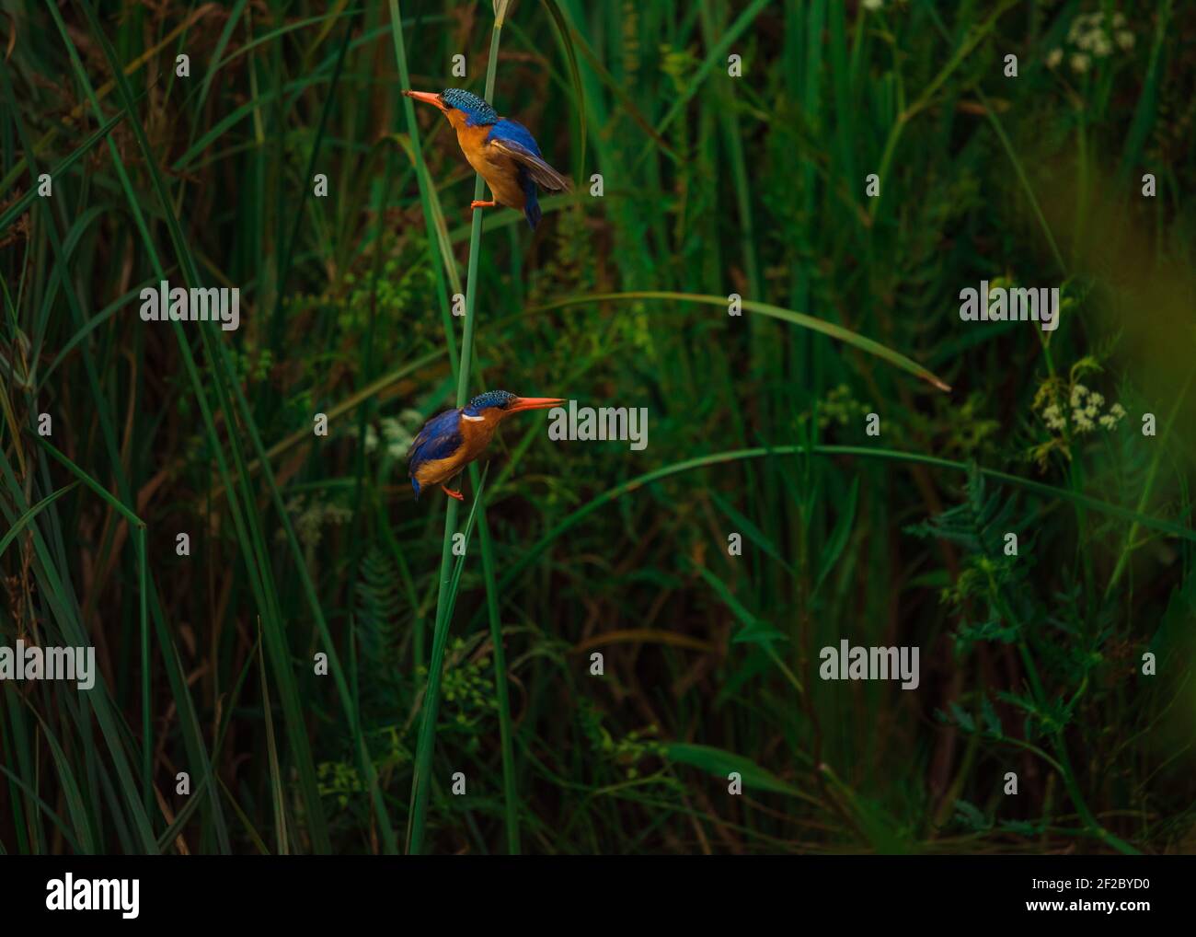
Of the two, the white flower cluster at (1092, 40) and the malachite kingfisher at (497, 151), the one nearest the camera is the malachite kingfisher.
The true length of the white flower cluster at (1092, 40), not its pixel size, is 0.07 metres.
